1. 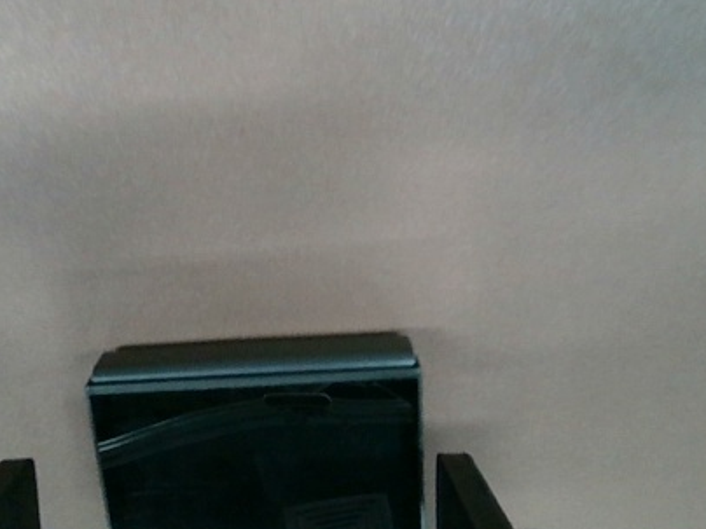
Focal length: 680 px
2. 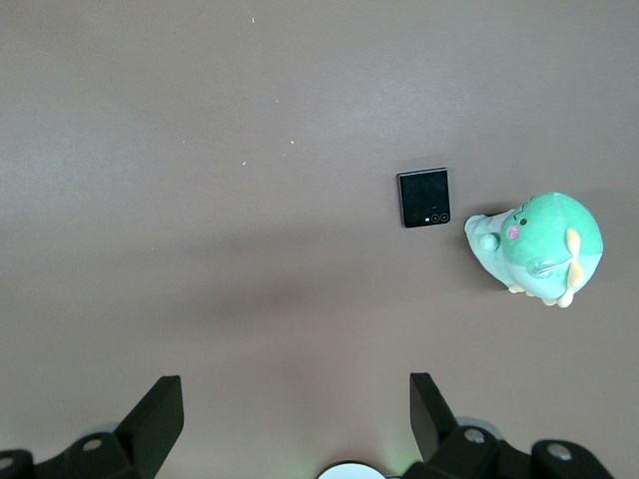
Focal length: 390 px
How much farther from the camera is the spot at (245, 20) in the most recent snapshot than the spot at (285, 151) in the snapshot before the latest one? 40.4 centimetres
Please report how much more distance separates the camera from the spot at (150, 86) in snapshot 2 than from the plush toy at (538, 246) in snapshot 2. 15.1 centimetres
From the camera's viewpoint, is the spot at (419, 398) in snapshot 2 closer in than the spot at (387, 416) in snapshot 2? yes
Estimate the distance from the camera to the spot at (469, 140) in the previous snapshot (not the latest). 14.8 centimetres
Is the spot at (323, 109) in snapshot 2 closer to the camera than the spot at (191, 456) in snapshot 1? no
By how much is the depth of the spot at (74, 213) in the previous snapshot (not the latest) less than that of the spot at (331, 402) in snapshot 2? 51.7 centimetres
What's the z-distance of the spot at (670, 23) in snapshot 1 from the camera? 14.4 centimetres
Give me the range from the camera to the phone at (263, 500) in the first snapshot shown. 15.3 centimetres
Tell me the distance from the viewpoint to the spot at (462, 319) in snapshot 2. 62.2 centimetres
